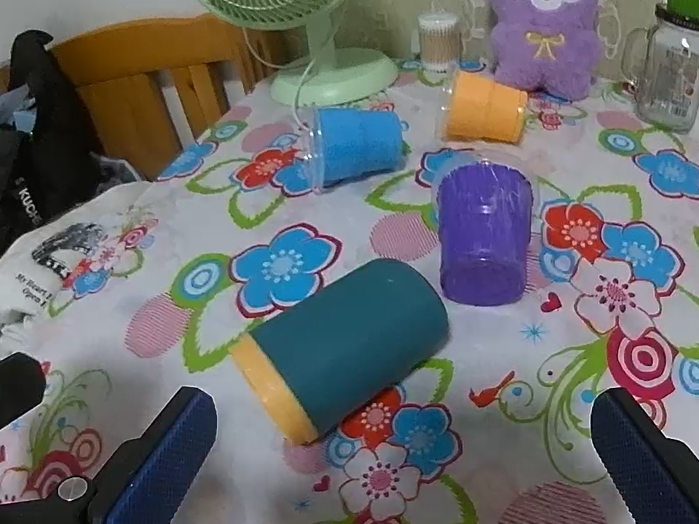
**Judging from the image, how far is the purple cup located at (482, 200) from the blue cup located at (349, 144)? Answer in cm.**
Approx. 14.3 cm

**Tell me if the purple cup located at (482, 200) would slide into a 11 cm opening without touching the sides. (Y/N)**
Y

**Give the true size of the purple cup located at (482, 200) along its longest axis. Answer in cm.**
Approx. 9.1 cm

**Looking at this photo, what's the depth of the blue cup located at (349, 144)? Answer in cm.**
Approx. 35.8 cm

**depth of the orange cup located at (482, 108)
Answer in cm.**
Approx. 39.1 cm

